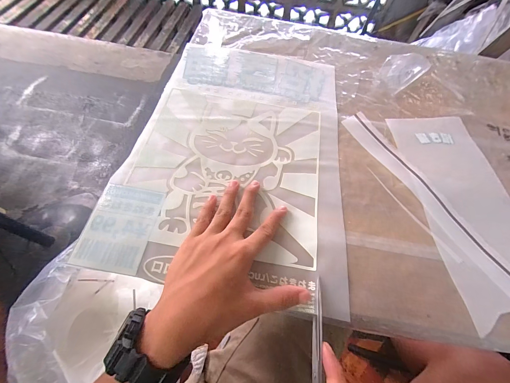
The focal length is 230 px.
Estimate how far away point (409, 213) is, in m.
0.295
